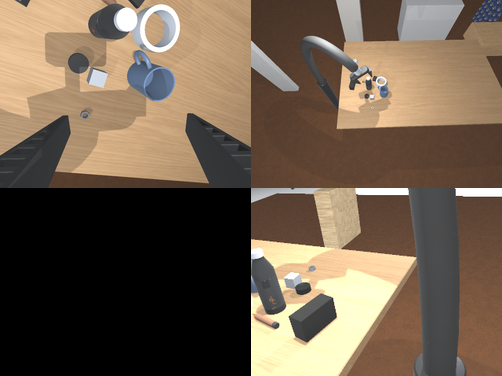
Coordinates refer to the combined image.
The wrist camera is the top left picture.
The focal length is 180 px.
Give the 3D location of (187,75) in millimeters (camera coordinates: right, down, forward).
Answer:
(174, -51, 510)

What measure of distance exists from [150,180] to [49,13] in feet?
6.10

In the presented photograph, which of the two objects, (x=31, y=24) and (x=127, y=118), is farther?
(x=127, y=118)

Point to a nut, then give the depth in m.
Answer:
(85, 117), 0.438 m

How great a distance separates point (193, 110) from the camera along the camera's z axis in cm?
55.7

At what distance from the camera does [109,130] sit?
47.7 cm

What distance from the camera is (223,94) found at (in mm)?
580

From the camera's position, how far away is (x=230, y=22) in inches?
19.95

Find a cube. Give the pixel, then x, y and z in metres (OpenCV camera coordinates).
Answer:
[97,77], at (-0.061, -0.036, 0.389)

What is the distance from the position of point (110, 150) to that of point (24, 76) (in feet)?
0.93

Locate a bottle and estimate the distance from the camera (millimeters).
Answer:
[112,21], 260 millimeters

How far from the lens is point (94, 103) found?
441 mm

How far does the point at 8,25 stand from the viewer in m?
0.34

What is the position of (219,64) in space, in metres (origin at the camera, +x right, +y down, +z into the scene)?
(0.280, -0.088, 0.538)

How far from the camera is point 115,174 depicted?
527 millimetres

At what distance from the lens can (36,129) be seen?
1.350ft

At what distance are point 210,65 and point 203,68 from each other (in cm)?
2.7

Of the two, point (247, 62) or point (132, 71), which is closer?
point (132, 71)

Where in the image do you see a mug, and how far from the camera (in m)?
(154, 82), 0.456 m

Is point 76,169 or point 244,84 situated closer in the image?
point 76,169

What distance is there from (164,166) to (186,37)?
1.298ft

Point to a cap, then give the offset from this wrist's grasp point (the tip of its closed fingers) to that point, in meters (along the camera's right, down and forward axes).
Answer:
[78,63], offset (-0.101, -0.088, 0.243)
